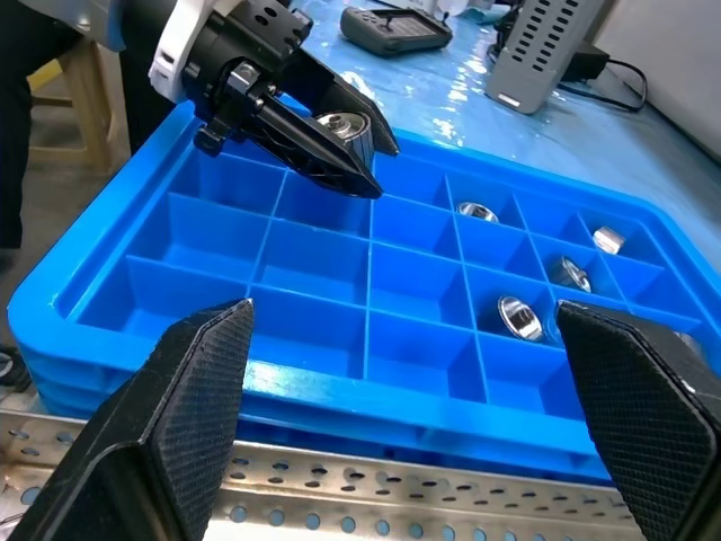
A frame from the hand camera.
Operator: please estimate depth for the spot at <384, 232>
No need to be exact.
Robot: Roughly 30 cm.
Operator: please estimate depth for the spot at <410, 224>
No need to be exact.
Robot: Roughly 30 cm.
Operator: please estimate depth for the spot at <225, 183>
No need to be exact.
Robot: Roughly 28 cm.
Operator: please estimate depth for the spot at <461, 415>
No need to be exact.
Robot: Roughly 16 cm.
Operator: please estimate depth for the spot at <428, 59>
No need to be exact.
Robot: Roughly 68 cm.
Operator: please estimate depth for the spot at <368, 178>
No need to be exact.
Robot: Roughly 23 cm.
